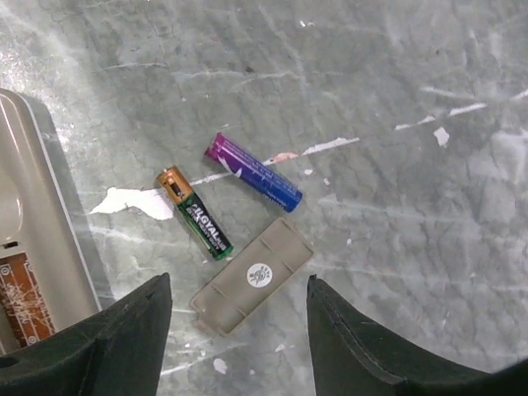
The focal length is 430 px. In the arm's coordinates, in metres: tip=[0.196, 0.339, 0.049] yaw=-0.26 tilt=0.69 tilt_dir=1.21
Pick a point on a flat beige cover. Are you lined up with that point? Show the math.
Flat beige cover: pixel (253, 277)
Spot straight below the gripper: (233, 261)
Gap right in the picture ≈ 0.009 m
Gap up in the picture ≈ -0.007 m
Picture right, in the arm's axes = (cos(yaw), sin(yaw)) = (cos(-0.26), sin(-0.26)) = (0.966, -0.257)
Picture up, in the arm's axes = (-sin(yaw), cos(yaw)) = (0.257, 0.966)
Move = gap right × picture right + gap up × picture up = 0.009 × (0.966, -0.257) + (-0.007) × (0.257, 0.966) = (0.007, -0.009) m
New position = tip + move = (0.196, 0.339) + (0.007, -0.009) = (0.203, 0.330) m
Length of the move = √(0.007² + (-0.009)²) = 0.011 m
Lined up (within 0.02 m)? 0.011 < 0.02, so yes
